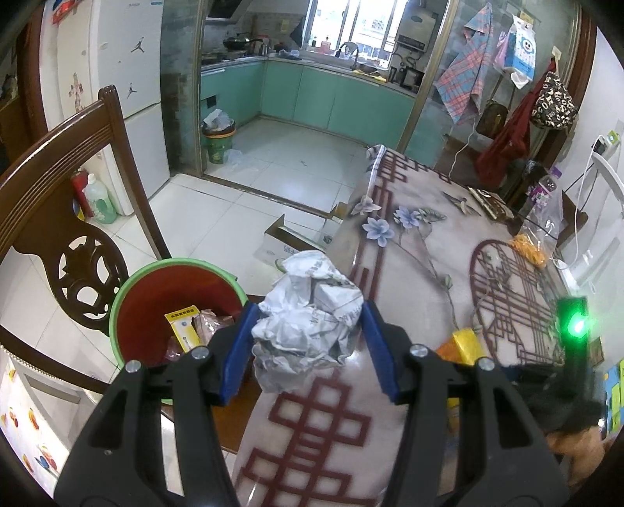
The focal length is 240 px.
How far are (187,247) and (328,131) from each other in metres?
2.011

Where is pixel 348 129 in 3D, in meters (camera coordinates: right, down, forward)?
(0.414, -1.259, 2.381)

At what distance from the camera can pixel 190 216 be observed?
1.325 meters

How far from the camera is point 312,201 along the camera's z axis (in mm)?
1617

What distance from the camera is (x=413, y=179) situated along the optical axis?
21.99 inches

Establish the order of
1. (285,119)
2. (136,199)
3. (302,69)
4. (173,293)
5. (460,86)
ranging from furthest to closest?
(285,119), (302,69), (460,86), (173,293), (136,199)

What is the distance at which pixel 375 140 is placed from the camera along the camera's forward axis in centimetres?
238.5

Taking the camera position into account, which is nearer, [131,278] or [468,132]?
[131,278]

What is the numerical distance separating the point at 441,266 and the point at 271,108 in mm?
2700

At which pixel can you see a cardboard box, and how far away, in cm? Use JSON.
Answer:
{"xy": [289, 242], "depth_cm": 108.5}

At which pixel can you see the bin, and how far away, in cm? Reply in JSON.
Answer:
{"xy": [128, 289], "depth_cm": 31.5}

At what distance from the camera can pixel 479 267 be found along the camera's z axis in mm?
391

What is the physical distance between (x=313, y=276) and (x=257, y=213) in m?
1.377

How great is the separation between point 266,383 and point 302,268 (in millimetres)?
67

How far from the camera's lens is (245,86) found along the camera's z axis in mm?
1901

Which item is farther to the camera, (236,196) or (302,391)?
(236,196)

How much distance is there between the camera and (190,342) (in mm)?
377

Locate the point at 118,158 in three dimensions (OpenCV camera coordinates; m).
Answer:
(-0.336, -0.152, 0.298)

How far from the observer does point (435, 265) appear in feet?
1.211

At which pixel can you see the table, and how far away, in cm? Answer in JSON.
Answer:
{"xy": [426, 274], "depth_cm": 35.2}

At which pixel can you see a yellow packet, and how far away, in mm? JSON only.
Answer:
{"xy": [183, 326], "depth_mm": 391}
